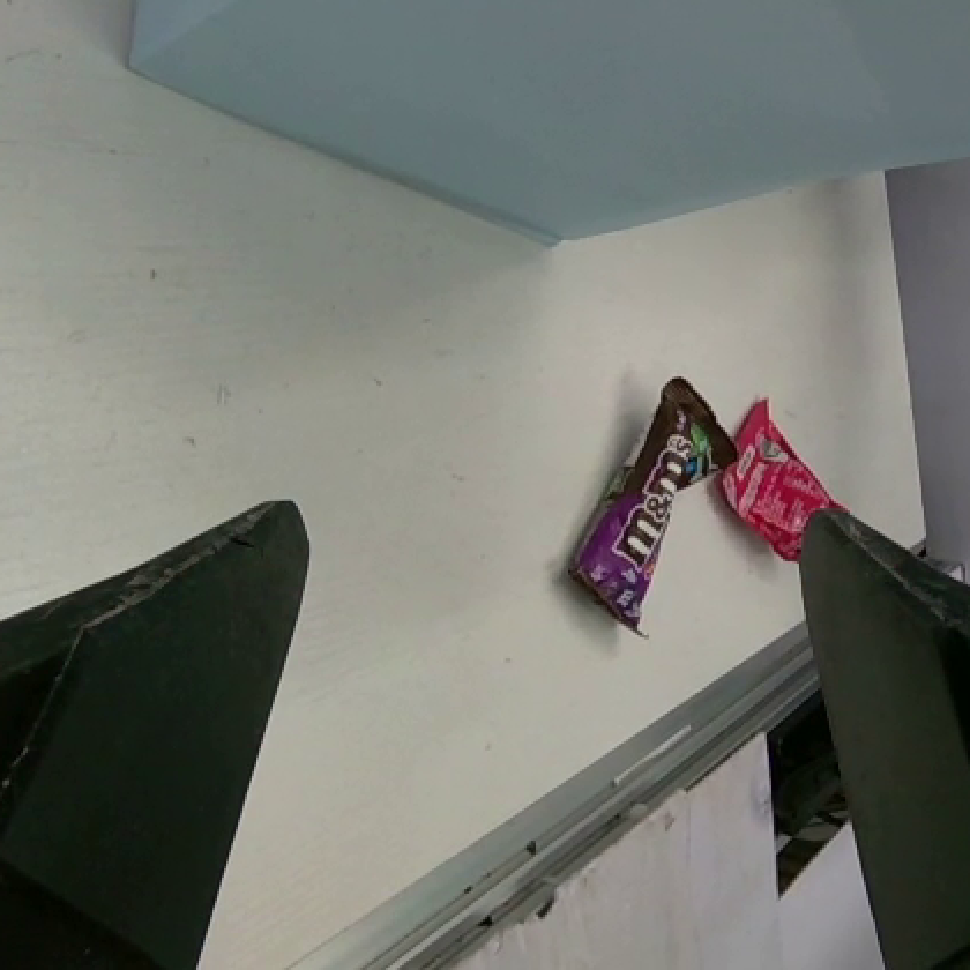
<question>How far does the purple packet at (645,511) sit from the gripper fingertips? [centimetres] Reply in plain English.</question>
<answer>About 30.1cm straight-line.</answer>
